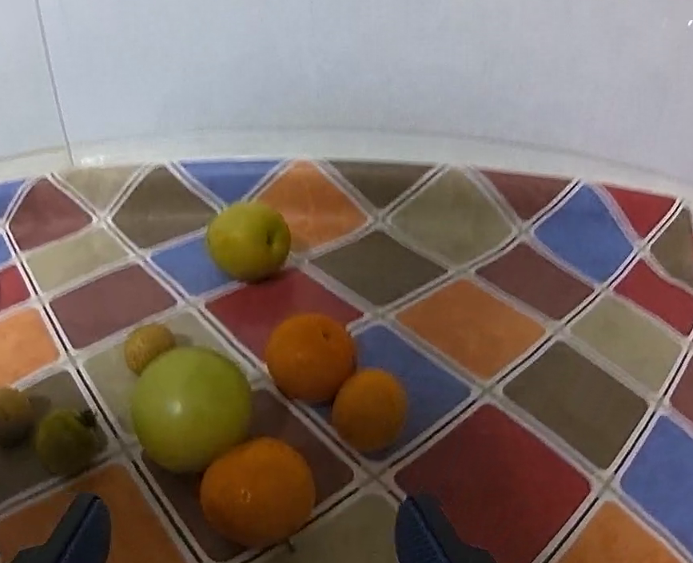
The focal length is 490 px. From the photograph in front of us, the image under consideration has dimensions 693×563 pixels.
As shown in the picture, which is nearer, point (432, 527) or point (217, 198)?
point (432, 527)

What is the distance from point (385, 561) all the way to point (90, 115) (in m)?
0.377

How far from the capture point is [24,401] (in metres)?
0.186

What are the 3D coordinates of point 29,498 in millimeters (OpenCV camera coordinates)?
(-132, 89, 162)

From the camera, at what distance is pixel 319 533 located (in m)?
0.166

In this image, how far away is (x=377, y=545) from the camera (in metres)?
0.163

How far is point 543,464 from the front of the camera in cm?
19.7

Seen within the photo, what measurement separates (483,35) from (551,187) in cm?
12.1

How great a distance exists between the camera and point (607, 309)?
0.296m

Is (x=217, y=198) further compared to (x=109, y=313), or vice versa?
(x=217, y=198)

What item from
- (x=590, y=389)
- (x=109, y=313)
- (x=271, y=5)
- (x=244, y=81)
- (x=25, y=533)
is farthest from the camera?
(x=244, y=81)

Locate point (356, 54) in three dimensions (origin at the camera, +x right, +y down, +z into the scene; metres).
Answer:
(0.014, -0.165, 0.332)

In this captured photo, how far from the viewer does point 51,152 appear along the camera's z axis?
1.192 ft

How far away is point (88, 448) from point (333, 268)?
0.186 meters

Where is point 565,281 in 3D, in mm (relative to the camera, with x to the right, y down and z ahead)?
(152, -5, 318)

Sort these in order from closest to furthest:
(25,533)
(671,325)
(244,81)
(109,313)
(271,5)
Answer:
(25,533) → (109,313) → (671,325) → (271,5) → (244,81)

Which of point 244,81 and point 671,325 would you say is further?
point 244,81

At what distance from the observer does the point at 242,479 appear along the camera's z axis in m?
0.148

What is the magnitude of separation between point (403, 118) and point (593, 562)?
0.311m

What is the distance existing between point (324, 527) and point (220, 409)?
6.0 cm

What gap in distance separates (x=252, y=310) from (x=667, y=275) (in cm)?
32.1

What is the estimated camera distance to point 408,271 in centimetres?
31.5

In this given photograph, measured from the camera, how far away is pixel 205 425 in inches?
6.43
